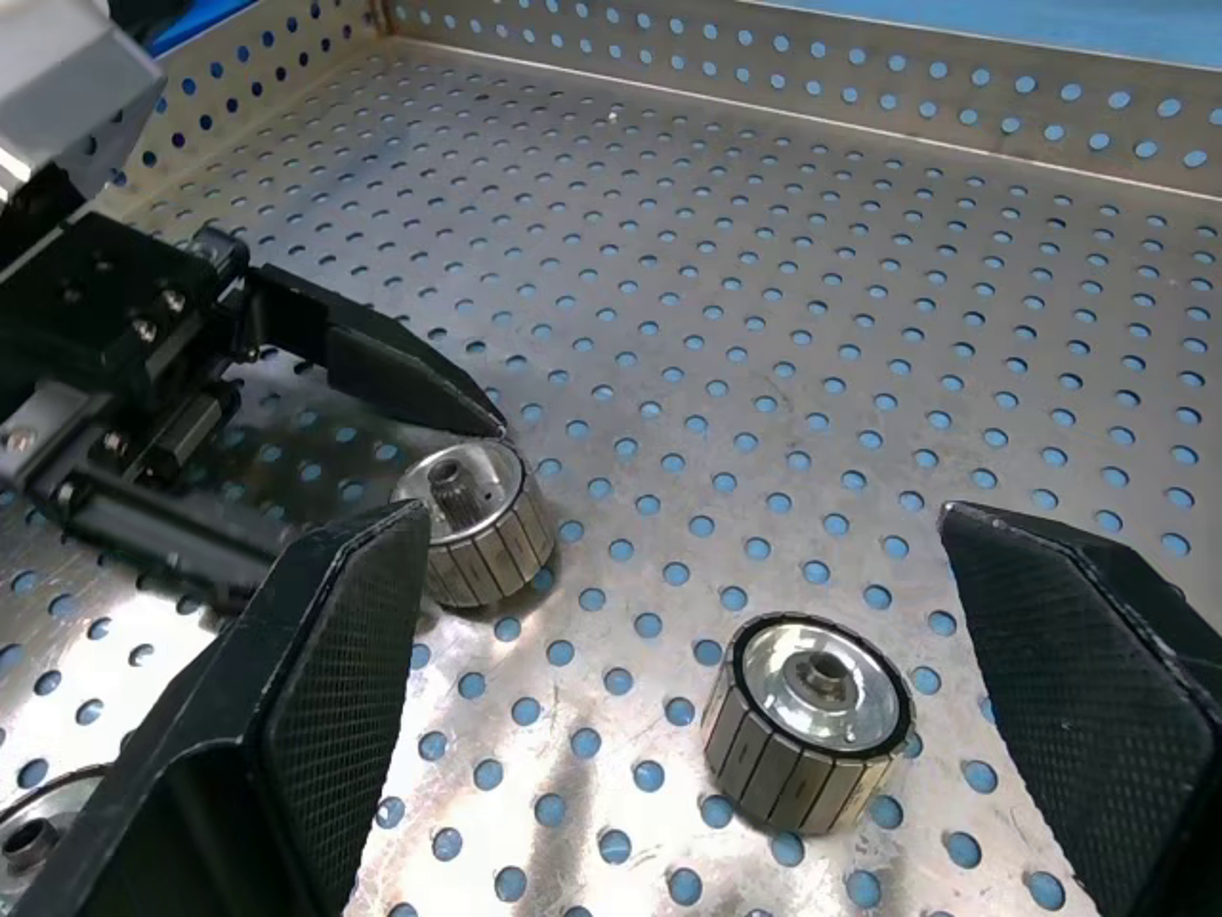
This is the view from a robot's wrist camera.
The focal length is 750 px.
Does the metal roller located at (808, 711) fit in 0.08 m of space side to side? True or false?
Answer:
True
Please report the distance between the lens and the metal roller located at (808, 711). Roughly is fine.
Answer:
13 cm
